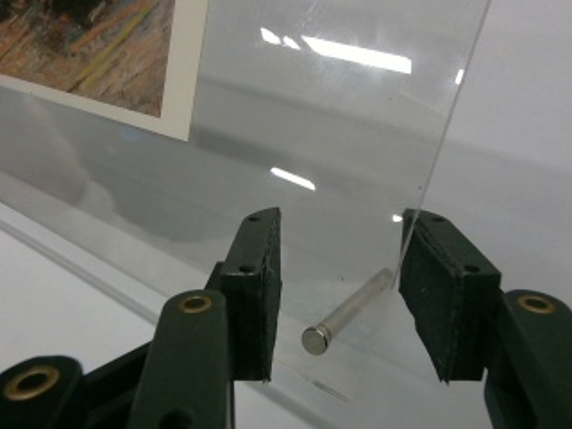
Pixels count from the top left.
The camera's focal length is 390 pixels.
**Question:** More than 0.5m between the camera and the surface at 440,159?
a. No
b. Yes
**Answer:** a.

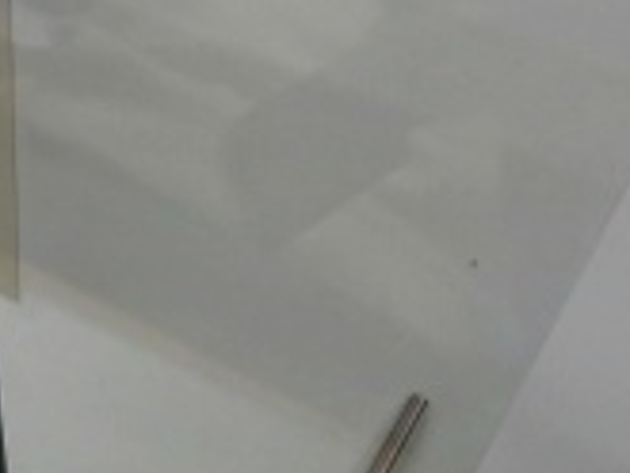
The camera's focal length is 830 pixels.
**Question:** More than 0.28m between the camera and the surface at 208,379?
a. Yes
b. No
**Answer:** b.

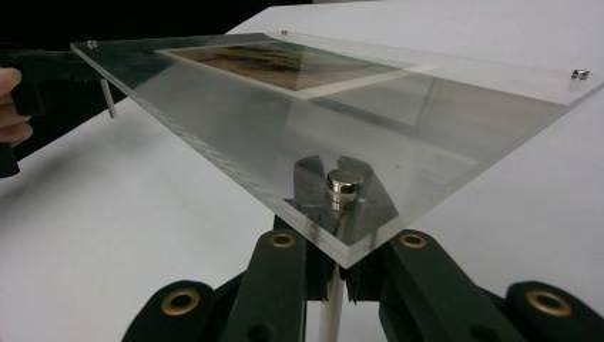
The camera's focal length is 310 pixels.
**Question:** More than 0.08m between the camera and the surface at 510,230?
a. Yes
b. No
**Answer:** a.

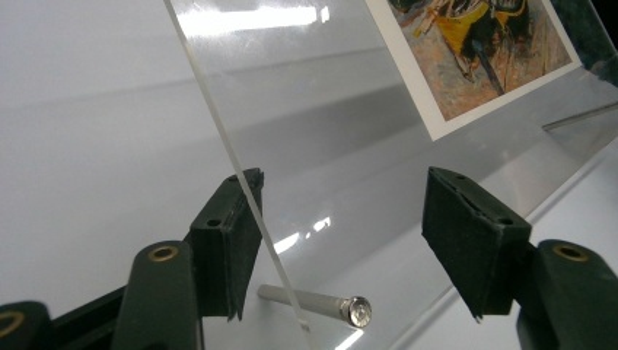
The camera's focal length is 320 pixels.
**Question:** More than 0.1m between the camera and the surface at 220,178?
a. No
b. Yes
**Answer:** b.

